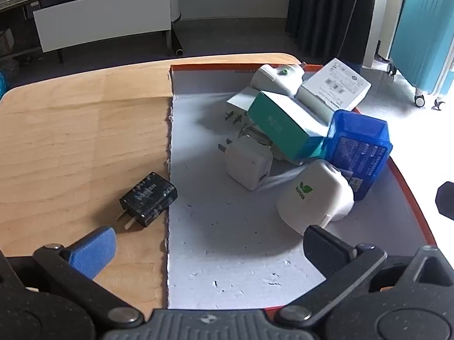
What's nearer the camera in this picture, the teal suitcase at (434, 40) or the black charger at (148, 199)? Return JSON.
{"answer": "black charger"}
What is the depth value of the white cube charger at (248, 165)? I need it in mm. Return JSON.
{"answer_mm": 275}
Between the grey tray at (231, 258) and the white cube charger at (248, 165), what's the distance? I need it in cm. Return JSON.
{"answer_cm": 8.9}
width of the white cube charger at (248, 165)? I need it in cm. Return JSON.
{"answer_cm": 4.9}
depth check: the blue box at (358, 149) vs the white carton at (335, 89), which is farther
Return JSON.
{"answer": "white carton"}
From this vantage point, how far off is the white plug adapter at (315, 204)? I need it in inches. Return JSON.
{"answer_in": 9.2}
